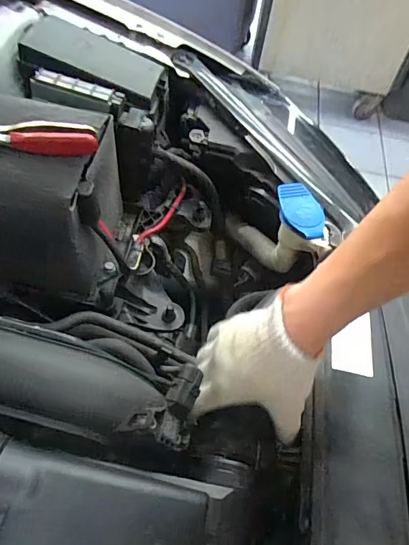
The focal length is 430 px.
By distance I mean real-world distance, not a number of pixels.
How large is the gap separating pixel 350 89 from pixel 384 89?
0.188m

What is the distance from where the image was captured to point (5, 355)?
1.228 feet

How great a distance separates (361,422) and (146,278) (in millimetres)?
369

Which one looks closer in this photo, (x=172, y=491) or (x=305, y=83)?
(x=172, y=491)

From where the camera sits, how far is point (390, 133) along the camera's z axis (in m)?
2.004

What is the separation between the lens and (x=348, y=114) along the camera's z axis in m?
2.223

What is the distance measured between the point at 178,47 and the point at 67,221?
0.418m

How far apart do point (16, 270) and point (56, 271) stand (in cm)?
5.0

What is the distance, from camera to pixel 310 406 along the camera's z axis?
409mm

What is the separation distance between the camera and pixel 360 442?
1.355 ft

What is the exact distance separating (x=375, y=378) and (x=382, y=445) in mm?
67

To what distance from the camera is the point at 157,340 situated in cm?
54.7

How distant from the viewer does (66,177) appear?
1.585 ft

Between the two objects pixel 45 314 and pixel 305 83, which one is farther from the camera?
pixel 305 83

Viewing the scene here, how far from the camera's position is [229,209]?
0.730 metres

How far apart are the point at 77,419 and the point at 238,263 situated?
446 millimetres

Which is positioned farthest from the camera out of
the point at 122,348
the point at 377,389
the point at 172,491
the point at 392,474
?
the point at 122,348

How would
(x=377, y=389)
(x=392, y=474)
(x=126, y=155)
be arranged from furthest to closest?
(x=126, y=155)
(x=377, y=389)
(x=392, y=474)

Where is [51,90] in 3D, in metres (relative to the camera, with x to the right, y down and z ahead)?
(-0.203, -0.242, 0.585)

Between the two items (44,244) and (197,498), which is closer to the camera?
(197,498)

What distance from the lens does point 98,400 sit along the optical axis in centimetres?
38.0

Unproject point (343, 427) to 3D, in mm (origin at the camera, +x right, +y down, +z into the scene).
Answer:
(139, 155, 418)

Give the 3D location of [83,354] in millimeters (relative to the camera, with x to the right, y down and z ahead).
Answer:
(-114, 78, 403)
